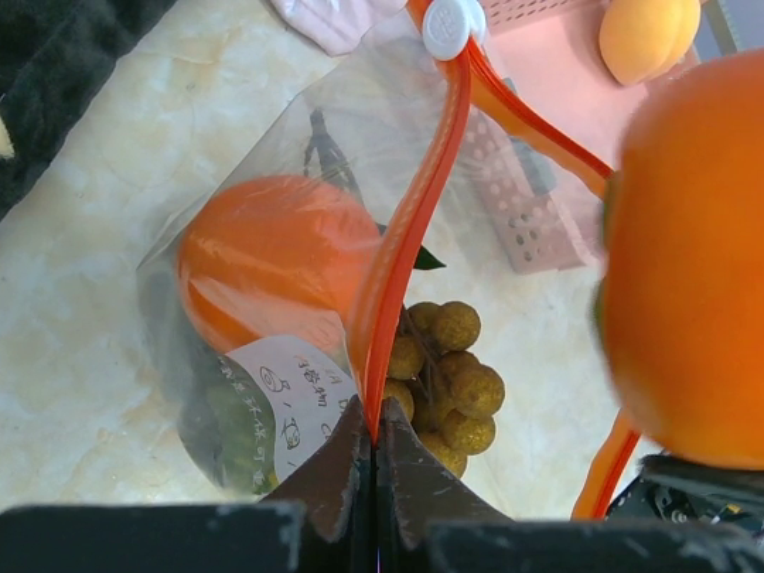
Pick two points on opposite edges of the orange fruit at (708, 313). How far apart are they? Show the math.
Real size ≈ 7.7 cm
Edges: (708, 62), (708, 464)
Apparent size = 464 - 62 = 402 px
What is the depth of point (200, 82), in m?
0.358
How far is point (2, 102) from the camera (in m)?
0.242
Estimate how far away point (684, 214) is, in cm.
9.4
